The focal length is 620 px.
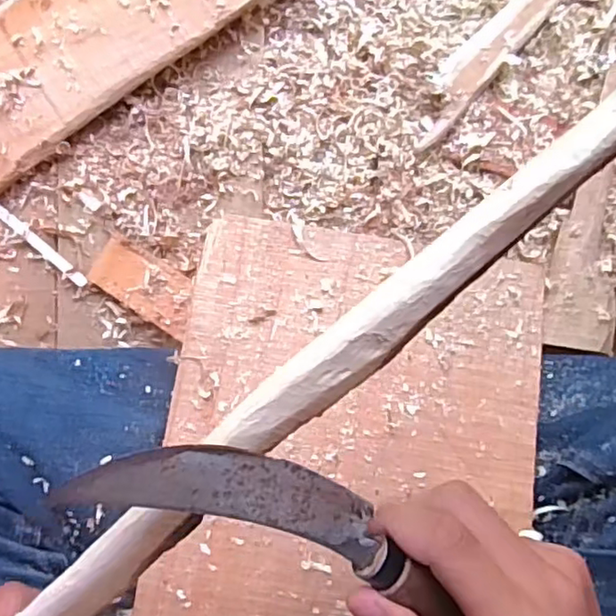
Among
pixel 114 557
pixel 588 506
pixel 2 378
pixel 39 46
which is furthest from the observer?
pixel 39 46

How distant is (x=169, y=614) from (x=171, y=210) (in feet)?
1.03

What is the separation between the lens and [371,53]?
0.51 metres

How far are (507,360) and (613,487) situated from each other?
0.273ft

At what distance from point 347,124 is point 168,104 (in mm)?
152

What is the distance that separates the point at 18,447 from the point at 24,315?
25.0 centimetres

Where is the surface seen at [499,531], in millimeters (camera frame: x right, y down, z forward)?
(68, 80, 231)

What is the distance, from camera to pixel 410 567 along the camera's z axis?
0.735 ft

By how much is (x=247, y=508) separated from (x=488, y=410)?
19.4 cm

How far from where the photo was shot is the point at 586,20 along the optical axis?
0.51m

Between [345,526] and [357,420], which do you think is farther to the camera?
[357,420]

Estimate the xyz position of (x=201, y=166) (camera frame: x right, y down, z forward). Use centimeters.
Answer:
(-9.0, -11.8, 50.5)

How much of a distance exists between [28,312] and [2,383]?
0.22m

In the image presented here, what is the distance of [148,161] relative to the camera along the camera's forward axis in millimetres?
510

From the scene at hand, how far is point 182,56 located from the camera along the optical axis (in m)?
0.49

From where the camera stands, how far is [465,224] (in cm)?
16.8

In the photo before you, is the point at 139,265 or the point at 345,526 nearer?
the point at 345,526

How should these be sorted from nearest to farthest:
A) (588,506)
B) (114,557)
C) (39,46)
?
(114,557), (588,506), (39,46)

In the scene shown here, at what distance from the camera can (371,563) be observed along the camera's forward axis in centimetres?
22.1

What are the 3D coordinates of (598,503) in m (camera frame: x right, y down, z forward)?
(0.152, 0.102, 0.344)

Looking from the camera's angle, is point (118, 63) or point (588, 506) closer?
point (588, 506)

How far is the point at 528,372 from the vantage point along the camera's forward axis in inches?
14.15

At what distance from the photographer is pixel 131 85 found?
48.6cm
